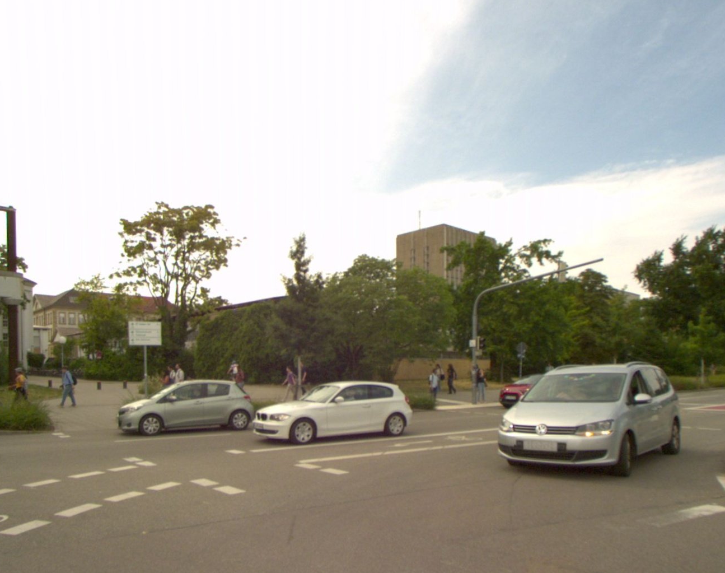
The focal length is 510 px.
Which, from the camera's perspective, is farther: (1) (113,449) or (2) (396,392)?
(2) (396,392)

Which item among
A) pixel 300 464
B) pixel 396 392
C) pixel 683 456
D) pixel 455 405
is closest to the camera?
pixel 300 464

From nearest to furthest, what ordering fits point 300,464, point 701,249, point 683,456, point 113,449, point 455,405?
point 300,464 → point 683,456 → point 113,449 → point 455,405 → point 701,249

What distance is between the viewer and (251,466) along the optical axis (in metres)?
8.98

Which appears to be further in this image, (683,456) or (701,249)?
(701,249)

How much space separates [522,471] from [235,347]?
32.2 m

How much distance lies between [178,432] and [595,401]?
10.2 metres

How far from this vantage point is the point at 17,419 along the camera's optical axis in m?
13.3

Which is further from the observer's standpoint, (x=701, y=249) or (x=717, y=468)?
(x=701, y=249)

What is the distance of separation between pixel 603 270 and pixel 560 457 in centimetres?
5136

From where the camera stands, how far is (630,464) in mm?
7530

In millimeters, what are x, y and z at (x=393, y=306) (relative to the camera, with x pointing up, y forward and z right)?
(-1094, 26452, 1417)

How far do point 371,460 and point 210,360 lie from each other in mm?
32947

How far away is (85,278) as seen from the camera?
4958 centimetres

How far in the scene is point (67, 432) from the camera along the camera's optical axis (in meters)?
14.1

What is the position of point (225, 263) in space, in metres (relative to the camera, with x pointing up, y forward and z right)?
(2.01, 46.27, -12.60)

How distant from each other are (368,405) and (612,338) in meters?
25.0

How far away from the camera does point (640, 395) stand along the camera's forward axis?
10.1 meters

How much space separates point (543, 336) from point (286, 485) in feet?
109

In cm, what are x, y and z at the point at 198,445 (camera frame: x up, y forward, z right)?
(-388, 1176, -408)

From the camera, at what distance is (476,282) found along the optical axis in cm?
4324

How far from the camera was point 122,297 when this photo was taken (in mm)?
51713

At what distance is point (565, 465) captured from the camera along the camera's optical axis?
24.6 ft
